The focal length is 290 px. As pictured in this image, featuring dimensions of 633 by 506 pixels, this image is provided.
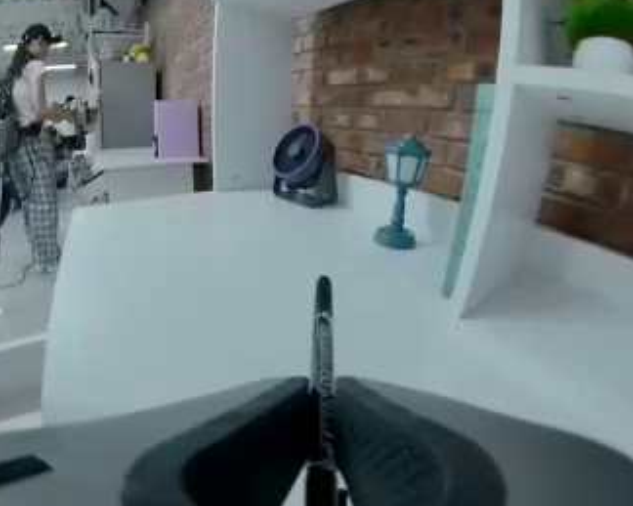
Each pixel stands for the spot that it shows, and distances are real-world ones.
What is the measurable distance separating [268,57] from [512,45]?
70.9 cm

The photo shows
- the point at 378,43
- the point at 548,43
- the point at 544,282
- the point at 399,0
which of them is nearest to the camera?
the point at 548,43

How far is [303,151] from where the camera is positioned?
2.191ft

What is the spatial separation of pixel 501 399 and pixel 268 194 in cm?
69.8

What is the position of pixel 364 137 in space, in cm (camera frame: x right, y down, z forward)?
(12.3, -29.6, 71.8)

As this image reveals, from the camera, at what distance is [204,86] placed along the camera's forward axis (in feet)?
4.851

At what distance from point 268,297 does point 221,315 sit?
58 millimetres

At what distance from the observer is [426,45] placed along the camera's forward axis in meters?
0.518

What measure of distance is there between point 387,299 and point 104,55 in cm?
300.8

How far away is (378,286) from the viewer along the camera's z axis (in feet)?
1.210

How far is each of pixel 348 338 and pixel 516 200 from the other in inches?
9.13

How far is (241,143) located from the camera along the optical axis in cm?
76.7

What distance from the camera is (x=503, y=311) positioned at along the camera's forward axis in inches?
12.04

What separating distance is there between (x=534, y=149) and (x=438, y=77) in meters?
0.356

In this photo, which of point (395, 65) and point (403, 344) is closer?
point (403, 344)

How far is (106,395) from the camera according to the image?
18.9cm

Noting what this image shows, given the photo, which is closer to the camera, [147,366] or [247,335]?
[147,366]

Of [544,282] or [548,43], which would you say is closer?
[548,43]

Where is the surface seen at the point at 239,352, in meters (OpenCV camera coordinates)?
(-0.067, 0.088, 0.251)

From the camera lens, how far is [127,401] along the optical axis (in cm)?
18.8

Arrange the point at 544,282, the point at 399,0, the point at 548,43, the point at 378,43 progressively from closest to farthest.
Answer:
the point at 548,43
the point at 544,282
the point at 399,0
the point at 378,43

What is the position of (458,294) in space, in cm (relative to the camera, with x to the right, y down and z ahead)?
(14.3, 4.3, 28.2)

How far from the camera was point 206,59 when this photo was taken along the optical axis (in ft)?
4.604
